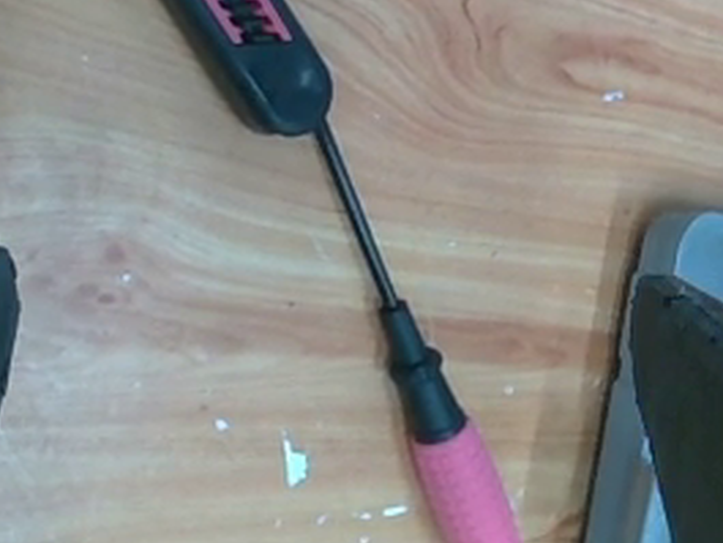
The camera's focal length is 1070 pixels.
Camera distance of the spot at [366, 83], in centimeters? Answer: about 30.1 cm
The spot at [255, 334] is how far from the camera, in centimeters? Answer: about 29.6 cm
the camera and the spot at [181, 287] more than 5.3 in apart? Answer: yes
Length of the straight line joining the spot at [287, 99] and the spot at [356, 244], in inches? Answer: about 2.3 in
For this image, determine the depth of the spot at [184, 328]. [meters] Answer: about 0.284 m
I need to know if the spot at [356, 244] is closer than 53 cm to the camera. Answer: yes
